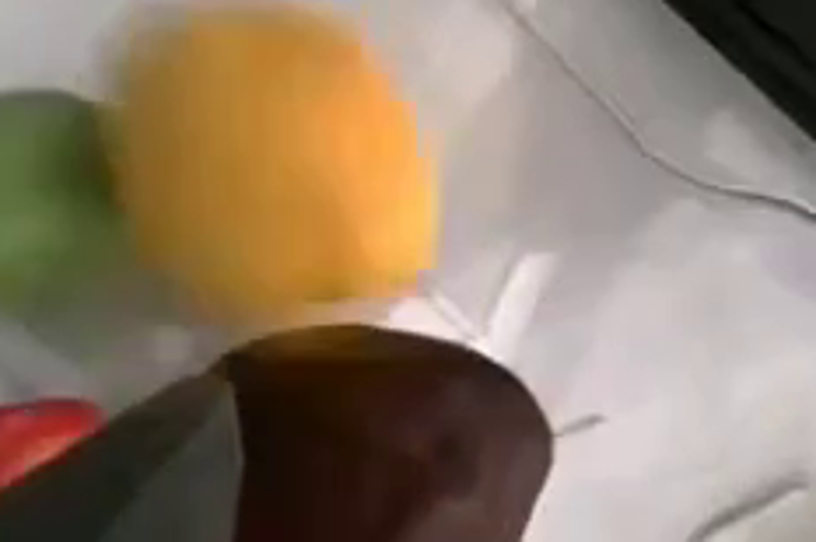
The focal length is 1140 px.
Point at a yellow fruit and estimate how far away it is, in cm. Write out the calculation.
Position in the image: (278, 159)
Endpoints: (117, 194), (413, 123)
Apparent size = sqrt((413 - 117)**2 + (194 - 123)**2) = 304 px
True size ~ 7.3 cm
Depth = focal length * true size / apparent size = 1140 * 7.3 / 304 = 27.4 cm
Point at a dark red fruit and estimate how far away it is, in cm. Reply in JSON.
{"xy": [390, 491], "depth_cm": 20.9}
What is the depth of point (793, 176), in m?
0.43
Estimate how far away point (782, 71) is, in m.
0.42
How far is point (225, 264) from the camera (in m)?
0.25
